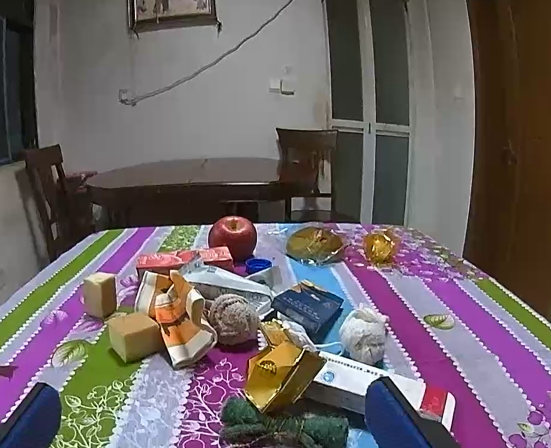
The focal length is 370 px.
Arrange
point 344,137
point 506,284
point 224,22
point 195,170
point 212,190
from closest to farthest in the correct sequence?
point 212,190 → point 195,170 → point 506,284 → point 224,22 → point 344,137

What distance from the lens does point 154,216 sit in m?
1.47

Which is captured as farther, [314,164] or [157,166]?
[314,164]

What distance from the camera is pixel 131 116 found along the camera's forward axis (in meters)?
2.39

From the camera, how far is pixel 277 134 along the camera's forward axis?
8.329ft

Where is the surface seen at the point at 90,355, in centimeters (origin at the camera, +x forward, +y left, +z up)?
(32.5, 18.8, -13.2)

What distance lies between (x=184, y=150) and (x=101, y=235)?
1.80 metres

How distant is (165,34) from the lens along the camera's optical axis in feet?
7.47

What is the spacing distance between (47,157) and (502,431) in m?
2.35

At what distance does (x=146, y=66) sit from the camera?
2317mm

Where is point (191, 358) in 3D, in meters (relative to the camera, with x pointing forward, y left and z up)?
(0.323, 0.077, -0.126)

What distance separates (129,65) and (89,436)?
8.542 ft

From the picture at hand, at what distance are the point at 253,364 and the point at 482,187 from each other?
2.32 m

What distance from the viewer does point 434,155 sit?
2.66 metres

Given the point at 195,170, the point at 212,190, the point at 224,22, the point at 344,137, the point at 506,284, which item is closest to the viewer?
the point at 212,190

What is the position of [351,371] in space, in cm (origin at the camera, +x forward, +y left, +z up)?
(29.2, -6.8, -12.2)

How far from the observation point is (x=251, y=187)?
4.631 ft

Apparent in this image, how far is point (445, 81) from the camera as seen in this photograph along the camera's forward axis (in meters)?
2.38

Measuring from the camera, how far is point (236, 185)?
1.41 metres

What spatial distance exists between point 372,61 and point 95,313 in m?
2.71

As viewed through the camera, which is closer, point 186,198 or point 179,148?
point 186,198

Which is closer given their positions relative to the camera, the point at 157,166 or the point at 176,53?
the point at 157,166

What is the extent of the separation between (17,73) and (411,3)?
2.89 metres
